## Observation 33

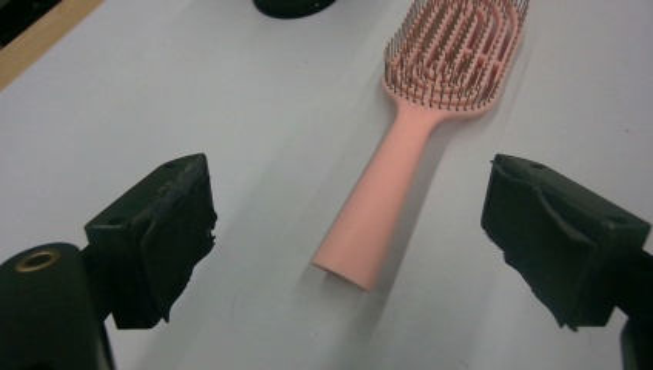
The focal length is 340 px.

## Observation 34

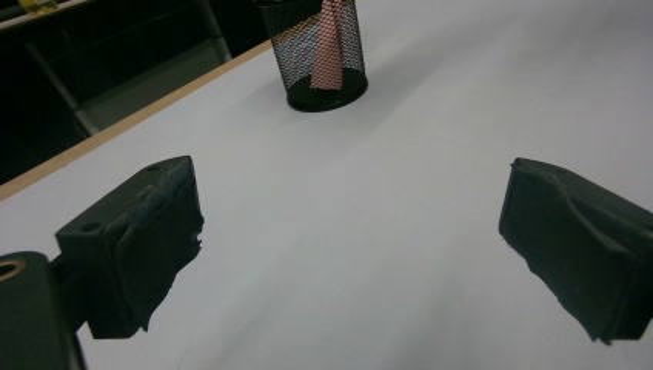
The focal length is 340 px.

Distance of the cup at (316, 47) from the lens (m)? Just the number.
0.278
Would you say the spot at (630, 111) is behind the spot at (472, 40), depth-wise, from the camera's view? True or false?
false
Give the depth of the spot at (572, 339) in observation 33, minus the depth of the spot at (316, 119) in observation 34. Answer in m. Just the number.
-0.159
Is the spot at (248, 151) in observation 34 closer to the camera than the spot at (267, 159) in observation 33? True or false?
false
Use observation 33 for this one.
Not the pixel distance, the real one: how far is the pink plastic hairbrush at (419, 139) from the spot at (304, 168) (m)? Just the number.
0.070
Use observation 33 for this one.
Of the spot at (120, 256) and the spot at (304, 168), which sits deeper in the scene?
spot at (304, 168)
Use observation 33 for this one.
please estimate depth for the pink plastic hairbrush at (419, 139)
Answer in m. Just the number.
0.180
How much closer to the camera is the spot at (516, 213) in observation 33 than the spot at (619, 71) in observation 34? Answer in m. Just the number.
0.180
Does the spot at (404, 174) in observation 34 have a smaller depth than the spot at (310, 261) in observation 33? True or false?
false
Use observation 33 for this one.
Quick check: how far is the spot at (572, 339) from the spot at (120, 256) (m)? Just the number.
0.177
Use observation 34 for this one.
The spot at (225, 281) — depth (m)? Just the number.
0.187
